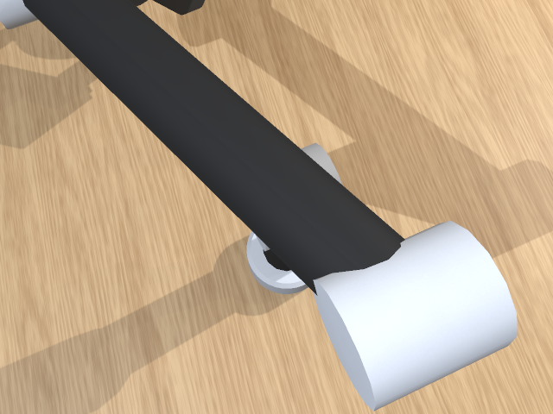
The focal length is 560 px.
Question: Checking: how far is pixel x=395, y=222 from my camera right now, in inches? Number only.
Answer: 22.3

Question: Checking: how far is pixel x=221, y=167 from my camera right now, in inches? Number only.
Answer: 9.9

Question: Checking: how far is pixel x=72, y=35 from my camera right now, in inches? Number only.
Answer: 11.8

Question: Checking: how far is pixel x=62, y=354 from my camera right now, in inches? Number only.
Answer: 20.6

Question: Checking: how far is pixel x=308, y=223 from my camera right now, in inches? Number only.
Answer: 9.1

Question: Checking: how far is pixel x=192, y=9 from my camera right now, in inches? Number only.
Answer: 19.4

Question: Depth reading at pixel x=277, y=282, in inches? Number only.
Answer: 20.1

